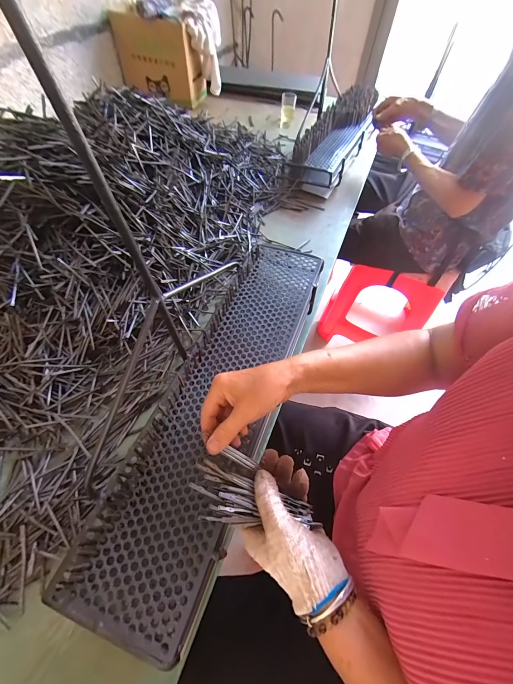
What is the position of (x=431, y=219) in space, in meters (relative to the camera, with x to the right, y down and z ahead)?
(0.473, -0.331, 0.763)

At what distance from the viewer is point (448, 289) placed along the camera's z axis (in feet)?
2.961

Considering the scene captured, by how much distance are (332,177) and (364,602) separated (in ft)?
3.035

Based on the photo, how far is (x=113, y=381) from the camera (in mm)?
496

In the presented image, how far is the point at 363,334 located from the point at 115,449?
1025 mm

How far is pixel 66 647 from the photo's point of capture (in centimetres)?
31.8

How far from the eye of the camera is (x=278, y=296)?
51.1cm

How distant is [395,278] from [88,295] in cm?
87.3

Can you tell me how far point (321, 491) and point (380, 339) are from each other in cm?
32.3

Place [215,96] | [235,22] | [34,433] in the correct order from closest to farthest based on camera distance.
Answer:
[34,433] < [215,96] < [235,22]

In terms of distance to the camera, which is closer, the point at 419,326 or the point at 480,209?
the point at 480,209

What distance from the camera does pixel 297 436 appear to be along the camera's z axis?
0.505 m

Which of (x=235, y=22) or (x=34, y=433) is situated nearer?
(x=34, y=433)

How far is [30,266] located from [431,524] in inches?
25.02

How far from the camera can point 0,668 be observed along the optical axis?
31.0 cm

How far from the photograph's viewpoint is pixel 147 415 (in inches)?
18.54

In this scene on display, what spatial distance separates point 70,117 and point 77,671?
0.524 meters

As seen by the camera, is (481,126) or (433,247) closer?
(481,126)

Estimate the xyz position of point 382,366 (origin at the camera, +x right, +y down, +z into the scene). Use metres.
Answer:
(0.161, 0.031, 0.360)

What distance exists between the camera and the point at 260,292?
0.515 metres

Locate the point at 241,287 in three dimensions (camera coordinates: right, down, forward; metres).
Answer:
(-0.027, -0.101, 0.521)

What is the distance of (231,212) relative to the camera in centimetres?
73.7

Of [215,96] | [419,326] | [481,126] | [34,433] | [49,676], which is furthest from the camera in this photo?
[215,96]
